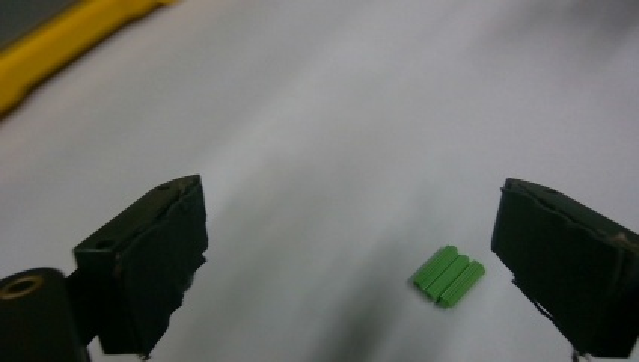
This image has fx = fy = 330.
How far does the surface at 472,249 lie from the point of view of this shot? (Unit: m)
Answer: about 0.154 metres
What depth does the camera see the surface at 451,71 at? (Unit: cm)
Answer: about 20.3 centimetres
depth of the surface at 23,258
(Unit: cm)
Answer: about 16.0 centimetres
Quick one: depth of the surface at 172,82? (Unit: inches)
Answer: about 8.2 inches
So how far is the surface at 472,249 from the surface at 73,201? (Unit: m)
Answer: about 0.206 metres
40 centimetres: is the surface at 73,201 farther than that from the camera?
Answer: no
